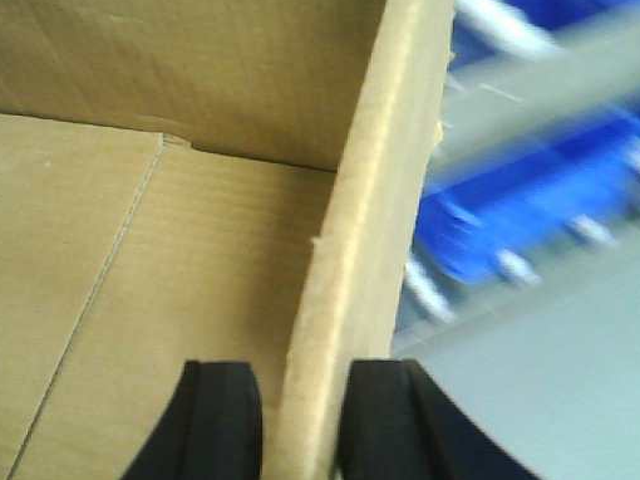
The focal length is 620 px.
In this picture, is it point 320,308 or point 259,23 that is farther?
point 259,23

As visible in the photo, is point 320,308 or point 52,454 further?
point 52,454

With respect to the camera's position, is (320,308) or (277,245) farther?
(277,245)

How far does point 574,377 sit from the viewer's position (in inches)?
47.19

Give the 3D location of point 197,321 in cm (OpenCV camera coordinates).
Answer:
(-6.0, 4.0, 30.4)

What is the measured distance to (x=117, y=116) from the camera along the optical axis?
0.351 metres

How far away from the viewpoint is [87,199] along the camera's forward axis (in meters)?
0.344

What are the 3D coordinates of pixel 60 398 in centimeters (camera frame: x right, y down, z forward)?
(-12.2, 7.5, 29.2)

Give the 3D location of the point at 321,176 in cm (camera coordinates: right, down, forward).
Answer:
(0.1, -3.5, 33.9)

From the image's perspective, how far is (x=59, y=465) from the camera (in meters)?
0.277

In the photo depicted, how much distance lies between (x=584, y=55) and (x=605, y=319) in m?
0.930

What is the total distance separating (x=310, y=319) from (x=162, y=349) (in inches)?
8.34

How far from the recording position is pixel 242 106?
0.314 m

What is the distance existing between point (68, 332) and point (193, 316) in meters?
0.064

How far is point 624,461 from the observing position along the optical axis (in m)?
1.114

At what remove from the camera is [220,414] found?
93 millimetres

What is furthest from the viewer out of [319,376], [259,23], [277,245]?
[277,245]

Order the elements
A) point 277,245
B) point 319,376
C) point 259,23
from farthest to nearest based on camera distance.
point 277,245, point 259,23, point 319,376

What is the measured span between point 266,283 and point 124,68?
13.1 cm

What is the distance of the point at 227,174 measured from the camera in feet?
1.128

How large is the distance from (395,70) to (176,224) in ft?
0.730

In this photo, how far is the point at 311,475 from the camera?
89 millimetres

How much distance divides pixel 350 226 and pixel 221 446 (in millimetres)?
45
